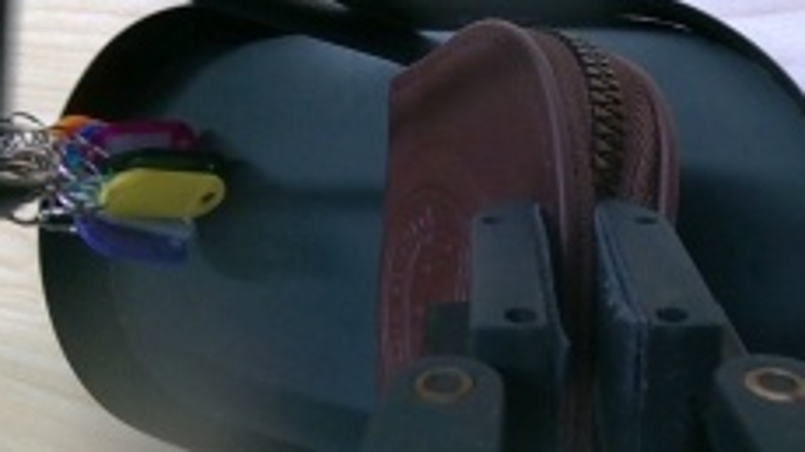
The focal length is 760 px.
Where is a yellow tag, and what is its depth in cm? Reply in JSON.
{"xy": [169, 194], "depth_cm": 26.9}
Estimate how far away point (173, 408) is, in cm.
28.9
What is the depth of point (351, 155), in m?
0.263
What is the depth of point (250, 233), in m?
0.285
